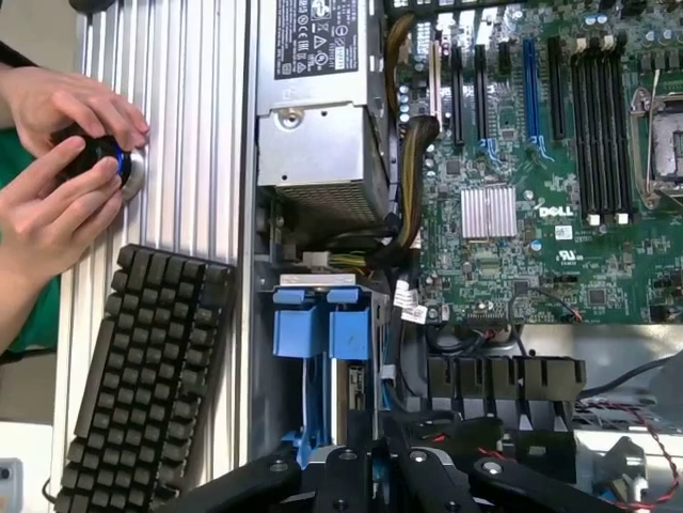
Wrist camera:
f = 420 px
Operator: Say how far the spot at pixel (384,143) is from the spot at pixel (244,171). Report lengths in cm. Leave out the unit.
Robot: 13.3
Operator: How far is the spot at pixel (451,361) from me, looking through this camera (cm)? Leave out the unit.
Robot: 28.0
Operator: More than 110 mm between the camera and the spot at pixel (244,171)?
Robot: Yes
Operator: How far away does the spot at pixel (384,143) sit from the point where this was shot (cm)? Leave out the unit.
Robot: 33.0
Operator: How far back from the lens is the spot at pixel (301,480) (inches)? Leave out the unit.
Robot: 4.0
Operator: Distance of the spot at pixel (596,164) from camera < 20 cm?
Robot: No
